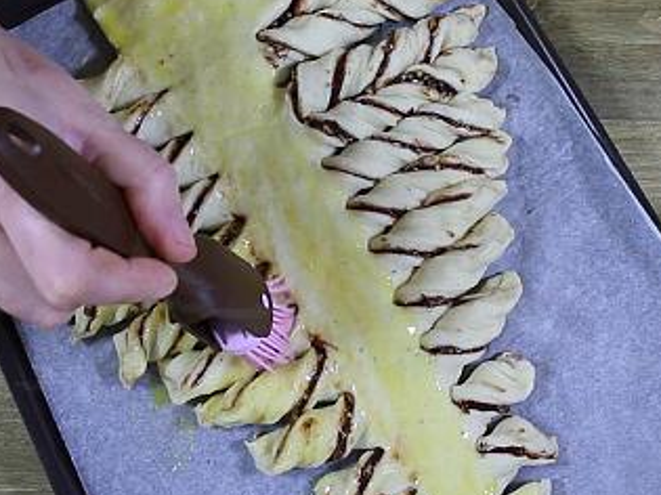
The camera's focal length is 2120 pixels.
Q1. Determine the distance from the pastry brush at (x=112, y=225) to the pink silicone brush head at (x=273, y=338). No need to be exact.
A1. 222 mm

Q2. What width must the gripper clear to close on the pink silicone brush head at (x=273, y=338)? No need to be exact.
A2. 38 mm

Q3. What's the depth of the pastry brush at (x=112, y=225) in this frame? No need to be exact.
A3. 817 mm

